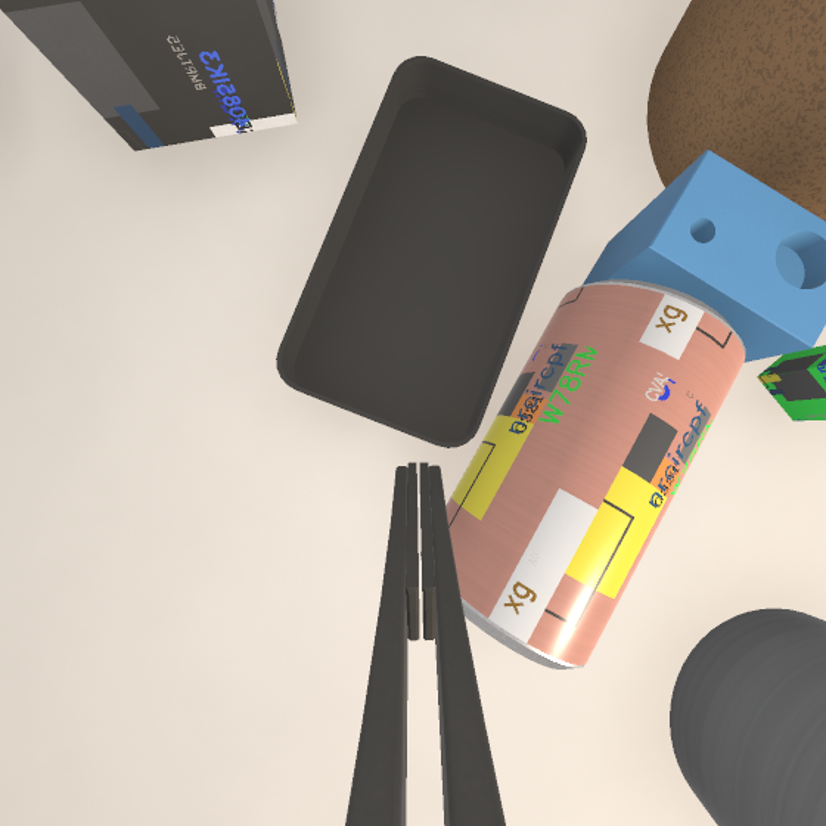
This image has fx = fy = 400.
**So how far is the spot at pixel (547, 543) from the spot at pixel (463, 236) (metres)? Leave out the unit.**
0.140

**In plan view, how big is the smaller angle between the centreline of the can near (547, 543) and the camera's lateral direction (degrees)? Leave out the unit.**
60

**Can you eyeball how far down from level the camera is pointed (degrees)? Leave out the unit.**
87

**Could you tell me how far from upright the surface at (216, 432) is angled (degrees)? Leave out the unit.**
90

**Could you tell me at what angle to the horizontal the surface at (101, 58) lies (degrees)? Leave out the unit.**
90

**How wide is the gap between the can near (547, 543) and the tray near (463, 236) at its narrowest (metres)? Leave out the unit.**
0.004

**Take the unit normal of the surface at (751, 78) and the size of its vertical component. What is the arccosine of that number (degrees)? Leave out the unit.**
86

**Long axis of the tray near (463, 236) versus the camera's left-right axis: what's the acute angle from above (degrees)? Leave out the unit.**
69

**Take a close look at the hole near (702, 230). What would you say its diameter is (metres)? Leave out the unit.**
0.008

